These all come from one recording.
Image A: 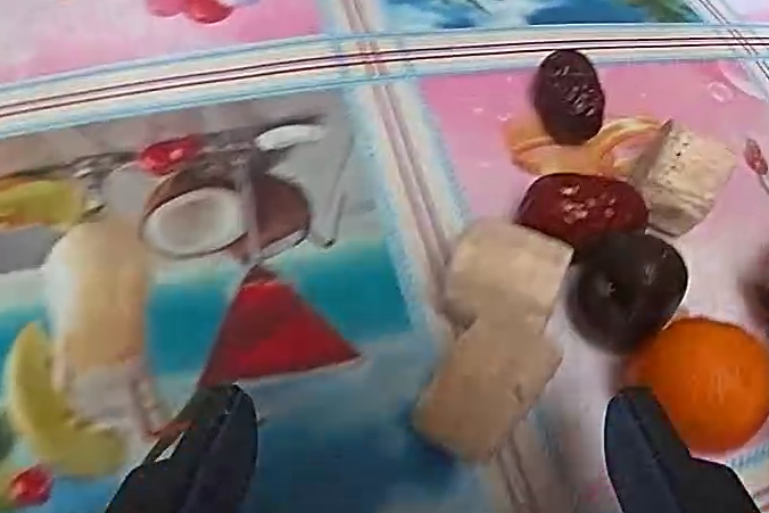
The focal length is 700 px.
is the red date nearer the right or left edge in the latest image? right
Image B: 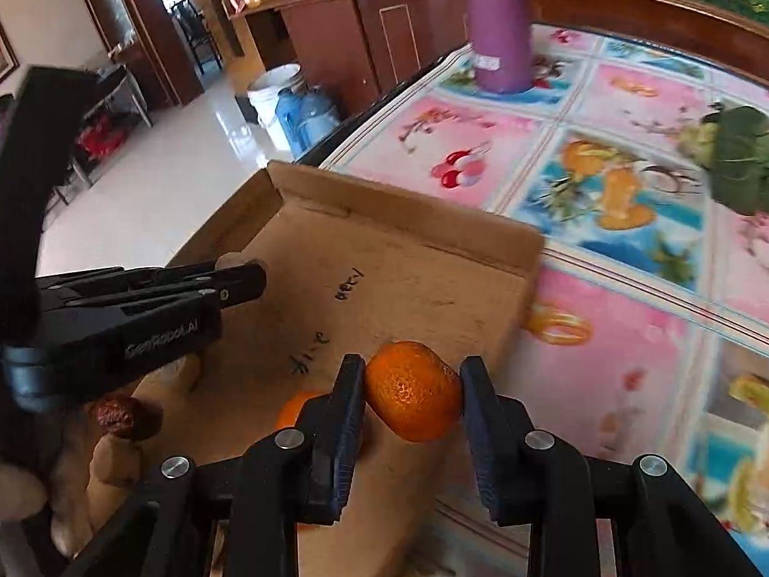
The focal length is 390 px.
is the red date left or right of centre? left
